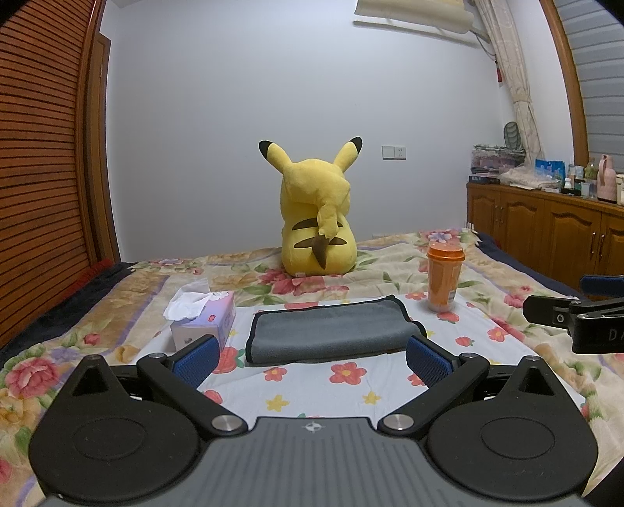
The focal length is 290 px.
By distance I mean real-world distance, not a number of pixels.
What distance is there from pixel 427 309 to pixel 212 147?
166.3cm

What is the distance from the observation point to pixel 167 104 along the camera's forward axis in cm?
153.2

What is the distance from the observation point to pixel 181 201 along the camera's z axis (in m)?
1.763

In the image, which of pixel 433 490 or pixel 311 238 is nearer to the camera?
pixel 433 490

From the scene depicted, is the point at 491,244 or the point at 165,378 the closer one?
the point at 165,378

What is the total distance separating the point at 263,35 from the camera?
1.462 metres

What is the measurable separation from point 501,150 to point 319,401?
6.465 feet

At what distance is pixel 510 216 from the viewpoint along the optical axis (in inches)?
58.82

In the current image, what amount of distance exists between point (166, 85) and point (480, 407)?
7.183 ft

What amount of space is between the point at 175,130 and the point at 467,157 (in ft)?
6.858

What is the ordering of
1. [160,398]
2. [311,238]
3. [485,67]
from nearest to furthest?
1. [160,398]
2. [311,238]
3. [485,67]

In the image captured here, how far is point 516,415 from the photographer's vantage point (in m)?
0.052

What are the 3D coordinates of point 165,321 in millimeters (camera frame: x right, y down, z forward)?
(-352, 120, 612)

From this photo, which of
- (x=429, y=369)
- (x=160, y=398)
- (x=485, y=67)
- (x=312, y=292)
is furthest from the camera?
(x=485, y=67)

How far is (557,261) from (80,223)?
2.105 meters

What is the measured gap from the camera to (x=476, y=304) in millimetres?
630

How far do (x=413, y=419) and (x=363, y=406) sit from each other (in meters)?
0.324

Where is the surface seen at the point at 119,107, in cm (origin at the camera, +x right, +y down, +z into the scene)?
(-140.1, -115.6, 146.9)

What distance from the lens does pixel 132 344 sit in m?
0.515

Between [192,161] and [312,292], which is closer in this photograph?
[312,292]

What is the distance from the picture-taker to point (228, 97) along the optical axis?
1587mm

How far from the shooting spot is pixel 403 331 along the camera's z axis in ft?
1.572

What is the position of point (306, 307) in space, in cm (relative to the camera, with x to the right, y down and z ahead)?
(-2.0, 8.5, 64.7)
